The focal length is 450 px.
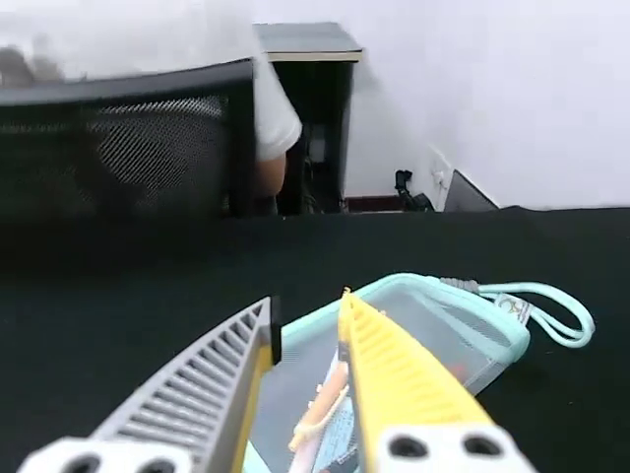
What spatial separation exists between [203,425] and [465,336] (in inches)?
12.18

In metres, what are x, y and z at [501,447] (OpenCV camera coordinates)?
(0.032, 0.036, 0.074)

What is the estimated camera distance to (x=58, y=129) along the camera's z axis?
0.476m

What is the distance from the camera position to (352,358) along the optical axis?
10.8 cm

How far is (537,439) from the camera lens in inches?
11.34

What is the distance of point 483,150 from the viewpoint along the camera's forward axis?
1.387m

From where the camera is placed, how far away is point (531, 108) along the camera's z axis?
1.169m

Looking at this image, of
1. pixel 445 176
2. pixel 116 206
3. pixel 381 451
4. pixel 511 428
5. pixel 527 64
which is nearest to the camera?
pixel 381 451

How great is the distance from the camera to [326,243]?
456mm

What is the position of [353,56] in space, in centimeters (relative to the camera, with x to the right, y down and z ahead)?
(17.4, -61.3, 157.6)

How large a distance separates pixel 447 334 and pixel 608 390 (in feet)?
0.379

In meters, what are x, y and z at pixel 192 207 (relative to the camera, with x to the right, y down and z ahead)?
(-0.157, -0.034, 0.627)

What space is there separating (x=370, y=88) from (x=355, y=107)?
0.095 meters

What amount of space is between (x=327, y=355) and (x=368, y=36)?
1.627 meters

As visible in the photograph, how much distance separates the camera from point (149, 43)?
51.3cm

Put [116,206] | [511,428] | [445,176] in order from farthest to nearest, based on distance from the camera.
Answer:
1. [445,176]
2. [116,206]
3. [511,428]

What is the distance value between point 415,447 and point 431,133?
1760mm

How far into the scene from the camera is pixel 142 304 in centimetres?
37.4

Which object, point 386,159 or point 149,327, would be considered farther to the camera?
point 386,159

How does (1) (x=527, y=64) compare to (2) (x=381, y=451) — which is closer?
(2) (x=381, y=451)

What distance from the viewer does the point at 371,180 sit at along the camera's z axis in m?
2.007

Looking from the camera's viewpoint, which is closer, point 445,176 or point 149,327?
point 149,327

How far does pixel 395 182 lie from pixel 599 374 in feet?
5.620
